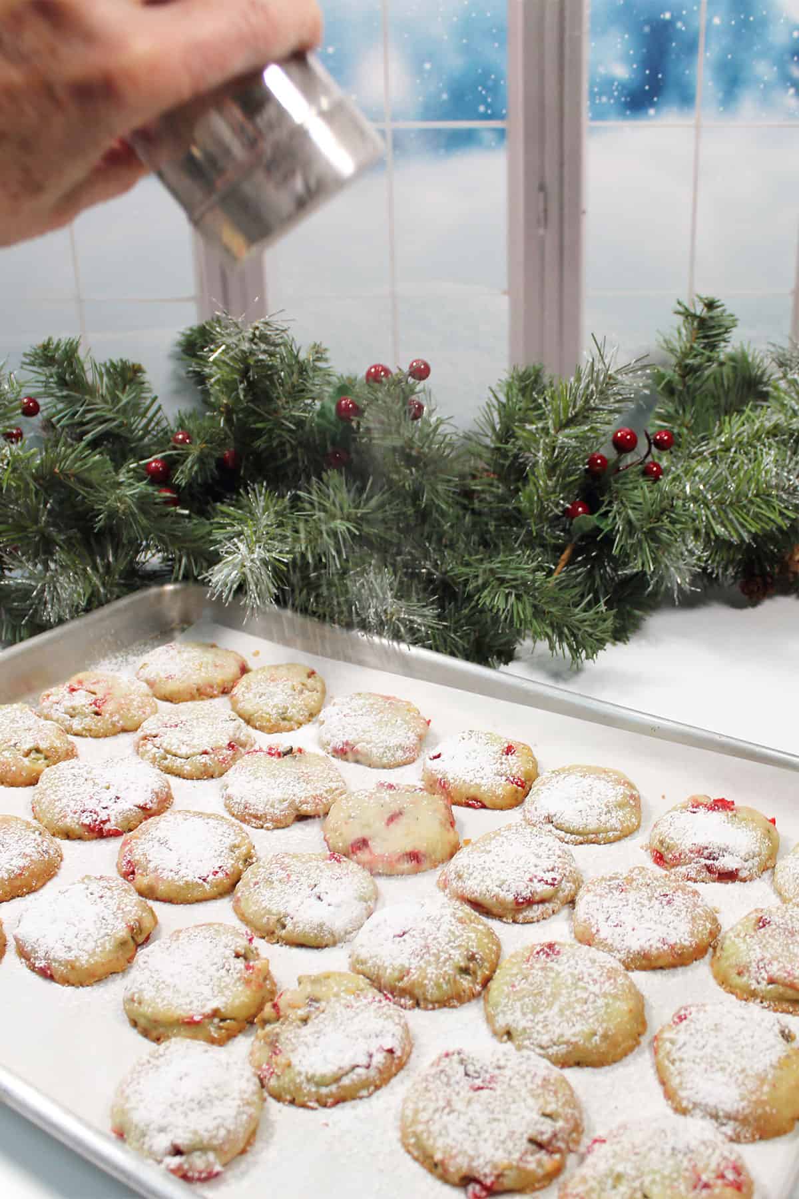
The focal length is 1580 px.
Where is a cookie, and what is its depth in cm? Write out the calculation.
Position in the image: (566, 1005)
Endpoints: (489, 984), (646, 1025)
Span in the image = sqrt((646 - 489)^2 + (1025 - 984)^2) = 162 px
True span ≈ 5.4 cm
Distance from the camera = focal length * true span / span in the image = 1580 * 5.4 / 162 = 52.7 cm
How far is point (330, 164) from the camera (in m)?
0.333
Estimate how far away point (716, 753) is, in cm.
63.9
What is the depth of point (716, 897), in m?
0.583
